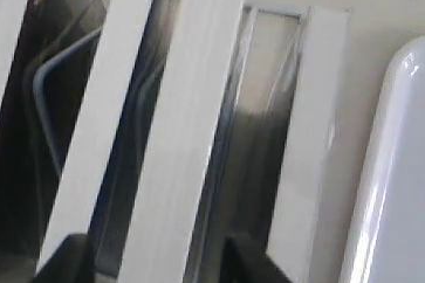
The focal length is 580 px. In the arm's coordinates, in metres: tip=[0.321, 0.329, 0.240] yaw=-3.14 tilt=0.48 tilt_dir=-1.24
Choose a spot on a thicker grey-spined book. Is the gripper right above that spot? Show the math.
Thicker grey-spined book: pixel (193, 100)
Going straight down, the gripper lands at: (178, 253)
Offset right in the picture ≈ 0.003 m
Offset up in the picture ≈ 0.042 m
Picture right, in the arm's axes = (cos(yaw), sin(yaw)) = (cos(-3.14), sin(-3.14)) = (-1.000, -0.002)
Picture up, in the arm's axes = (-sin(yaw), cos(yaw)) = (0.002, -1.000)
Move = offset right × picture right + offset up × picture up = 0.003 × (-1.000, -0.002) + 0.042 × (0.002, -1.000) = (-0.003, -0.042) m
Target = tip + move = (0.321, 0.329) + (-0.003, -0.042) = (0.318, 0.287) m
Length of the move = √((-0.003)² + (-0.042)²) = 0.042 m
Lined up (within 0.02 m)? 0.042 ≥ 0.02, so no
